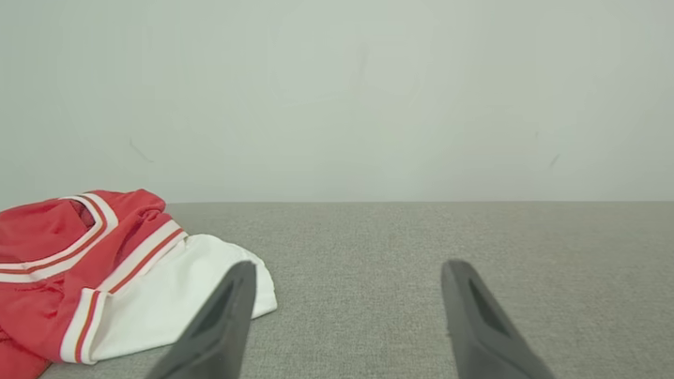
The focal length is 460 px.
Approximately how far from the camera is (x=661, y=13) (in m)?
0.576

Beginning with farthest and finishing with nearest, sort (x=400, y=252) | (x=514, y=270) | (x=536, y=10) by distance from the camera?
(x=536, y=10), (x=400, y=252), (x=514, y=270)

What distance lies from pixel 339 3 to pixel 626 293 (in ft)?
1.508

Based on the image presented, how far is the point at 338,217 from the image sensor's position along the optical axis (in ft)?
1.479

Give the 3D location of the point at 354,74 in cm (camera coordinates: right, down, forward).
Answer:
(2.4, -14.7, 61.9)

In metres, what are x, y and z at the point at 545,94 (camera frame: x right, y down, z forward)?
(0.274, -0.124, 0.613)

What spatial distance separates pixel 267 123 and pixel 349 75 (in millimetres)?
128

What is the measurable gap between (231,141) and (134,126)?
0.136 meters

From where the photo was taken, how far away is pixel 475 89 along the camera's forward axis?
2.023ft

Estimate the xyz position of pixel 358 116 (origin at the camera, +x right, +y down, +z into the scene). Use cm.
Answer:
(3.0, -9.6, 63.6)

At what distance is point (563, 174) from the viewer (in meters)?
0.645

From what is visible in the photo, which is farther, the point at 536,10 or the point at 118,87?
the point at 118,87

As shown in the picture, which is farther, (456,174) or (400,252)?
(456,174)

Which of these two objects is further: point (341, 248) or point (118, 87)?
point (118, 87)

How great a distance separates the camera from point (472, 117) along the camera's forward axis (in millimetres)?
628

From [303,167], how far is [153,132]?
0.215 m

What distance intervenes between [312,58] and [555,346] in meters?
0.470

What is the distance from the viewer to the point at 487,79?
0.611m

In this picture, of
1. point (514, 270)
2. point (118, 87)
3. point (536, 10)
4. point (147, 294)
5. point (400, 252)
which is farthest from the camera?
point (118, 87)

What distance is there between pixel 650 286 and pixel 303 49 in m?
0.471

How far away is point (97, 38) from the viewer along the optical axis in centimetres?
62.3

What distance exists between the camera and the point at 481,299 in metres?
0.094

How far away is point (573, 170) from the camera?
2.109 feet
